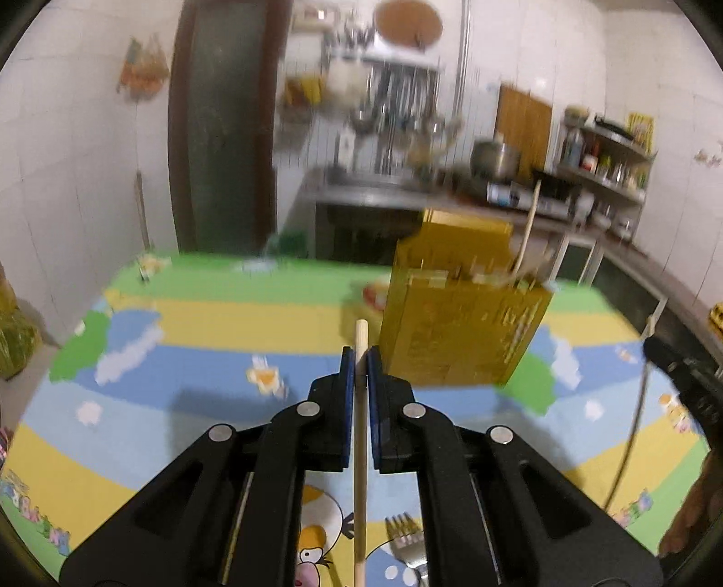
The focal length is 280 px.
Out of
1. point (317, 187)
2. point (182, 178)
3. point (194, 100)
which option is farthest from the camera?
point (182, 178)

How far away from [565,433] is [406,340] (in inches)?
8.87

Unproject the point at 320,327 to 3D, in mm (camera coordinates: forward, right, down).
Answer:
(350, -51, 43)

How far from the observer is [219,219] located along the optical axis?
1.451 meters

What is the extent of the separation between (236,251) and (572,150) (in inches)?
88.54

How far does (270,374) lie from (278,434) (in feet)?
0.772

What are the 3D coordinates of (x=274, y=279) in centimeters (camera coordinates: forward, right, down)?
(43.0, -13.6, -2.2)

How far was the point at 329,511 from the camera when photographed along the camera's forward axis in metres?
0.168

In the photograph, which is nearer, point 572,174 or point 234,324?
point 234,324

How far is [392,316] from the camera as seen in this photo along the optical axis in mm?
272

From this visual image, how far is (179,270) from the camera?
41.8cm

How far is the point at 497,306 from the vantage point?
0.229m

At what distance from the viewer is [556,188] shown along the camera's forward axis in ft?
3.729

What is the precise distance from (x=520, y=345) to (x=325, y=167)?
50.66 inches

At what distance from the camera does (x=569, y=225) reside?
1.101 meters

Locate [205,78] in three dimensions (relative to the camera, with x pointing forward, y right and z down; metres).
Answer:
(0.983, -0.822, -1.121)

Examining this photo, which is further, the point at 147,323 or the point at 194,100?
the point at 194,100

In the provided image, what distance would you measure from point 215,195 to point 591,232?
213.1cm

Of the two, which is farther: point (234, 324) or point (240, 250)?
point (240, 250)

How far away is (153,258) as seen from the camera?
431 millimetres

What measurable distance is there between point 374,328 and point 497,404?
7.07 inches

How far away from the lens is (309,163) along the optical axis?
1.325m

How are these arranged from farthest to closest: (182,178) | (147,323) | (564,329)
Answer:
(182,178)
(564,329)
(147,323)
